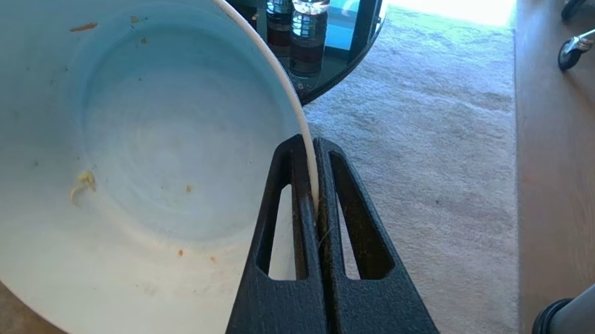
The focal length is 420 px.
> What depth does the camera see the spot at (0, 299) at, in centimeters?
~79.0 cm
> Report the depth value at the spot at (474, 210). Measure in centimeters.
~102.7 cm
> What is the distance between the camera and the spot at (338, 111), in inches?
~48.4 in
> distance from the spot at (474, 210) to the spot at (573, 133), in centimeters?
~48.7 cm
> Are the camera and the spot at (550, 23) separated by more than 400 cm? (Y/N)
N
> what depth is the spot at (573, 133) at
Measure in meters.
~1.256 m
